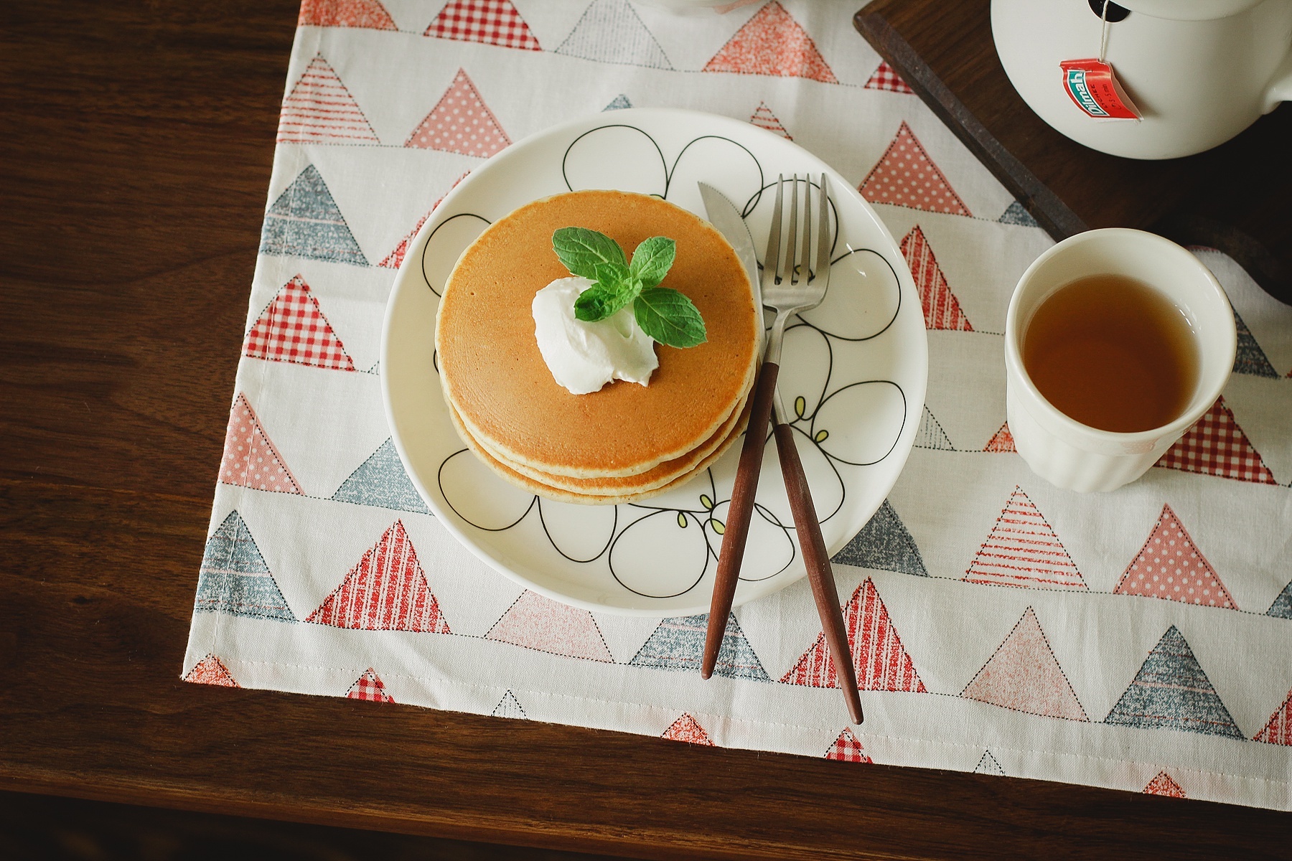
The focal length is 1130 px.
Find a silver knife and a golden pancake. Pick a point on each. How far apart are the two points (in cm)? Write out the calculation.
Silver knife: pixel (734, 237), depth: about 43.2 cm
Golden pancake: pixel (621, 408), depth: about 39.5 cm
Difference in the image plane: about 7.8 cm
Depth difference = 43.2 - 39.5 = 3.7 cm
Total distance = sqrt(difference in the image plane^2 + depth difference^2) = sqrt(7.8^2 + 3.7^2) = 8.6 cm
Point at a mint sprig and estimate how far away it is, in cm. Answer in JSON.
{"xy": [629, 284], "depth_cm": 38.4}
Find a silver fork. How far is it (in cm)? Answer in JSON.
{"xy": [786, 297], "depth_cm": 42.9}
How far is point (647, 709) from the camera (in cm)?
43.1
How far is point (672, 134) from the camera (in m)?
0.442
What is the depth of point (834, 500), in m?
0.418
